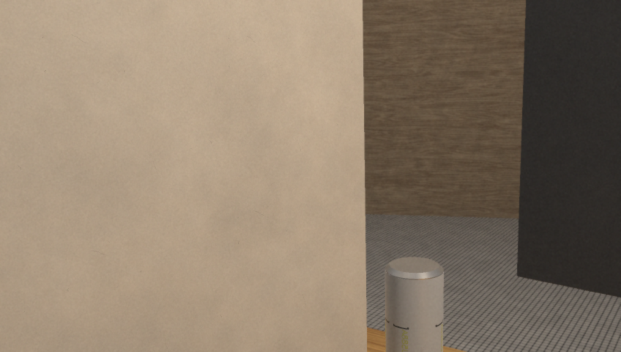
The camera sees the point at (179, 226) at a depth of 0.30 metres.
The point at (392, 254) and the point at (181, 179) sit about 2.82 metres from each other.
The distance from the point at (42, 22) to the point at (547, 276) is 0.42 metres.
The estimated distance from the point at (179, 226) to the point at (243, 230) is 0.04 metres.
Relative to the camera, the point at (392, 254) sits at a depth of 3.06 metres.
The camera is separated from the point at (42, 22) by 0.25 metres.
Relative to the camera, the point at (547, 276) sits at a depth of 0.50 metres.
